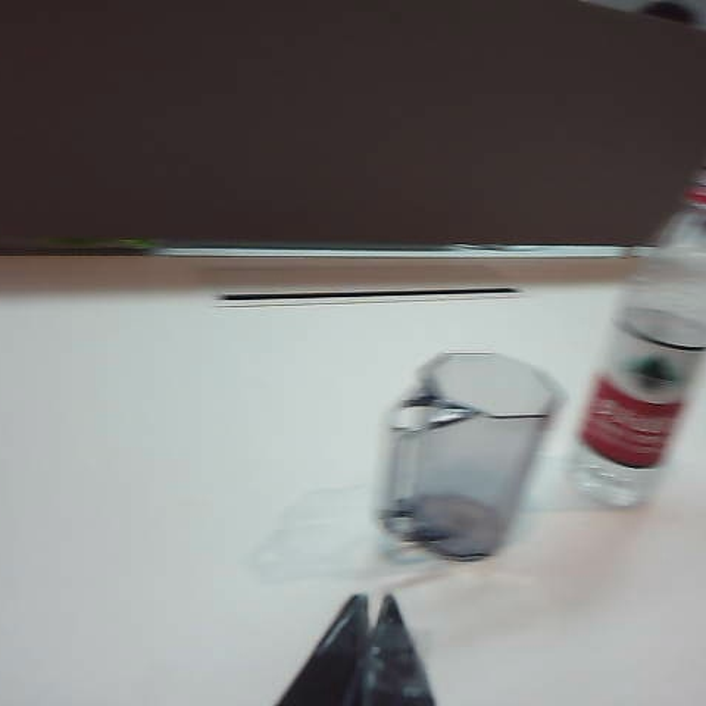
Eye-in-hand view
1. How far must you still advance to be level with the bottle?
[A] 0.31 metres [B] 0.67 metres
A
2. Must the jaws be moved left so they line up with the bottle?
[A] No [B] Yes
A
